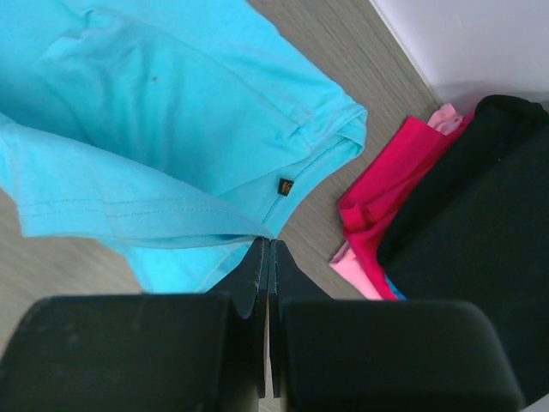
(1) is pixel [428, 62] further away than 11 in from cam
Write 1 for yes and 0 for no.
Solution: 1
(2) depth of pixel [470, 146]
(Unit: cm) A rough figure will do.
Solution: 32 cm.
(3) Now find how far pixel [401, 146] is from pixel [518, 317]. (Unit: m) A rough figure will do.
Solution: 0.21 m.
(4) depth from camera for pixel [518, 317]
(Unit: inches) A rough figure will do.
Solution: 14 in.
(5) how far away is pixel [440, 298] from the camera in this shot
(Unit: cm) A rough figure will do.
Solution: 30 cm.
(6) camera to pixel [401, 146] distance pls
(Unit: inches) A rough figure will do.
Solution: 15 in.
